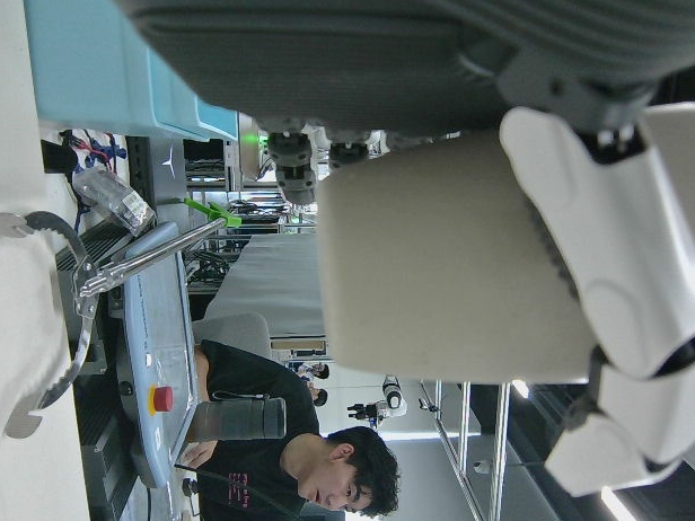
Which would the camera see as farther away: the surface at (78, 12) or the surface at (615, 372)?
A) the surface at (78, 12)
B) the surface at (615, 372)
A
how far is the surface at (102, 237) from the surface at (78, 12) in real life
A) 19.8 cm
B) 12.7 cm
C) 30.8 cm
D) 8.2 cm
C
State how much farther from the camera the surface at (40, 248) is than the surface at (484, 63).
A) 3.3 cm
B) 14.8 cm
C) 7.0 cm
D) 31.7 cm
D
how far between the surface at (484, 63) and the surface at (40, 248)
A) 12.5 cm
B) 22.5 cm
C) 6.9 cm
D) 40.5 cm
D
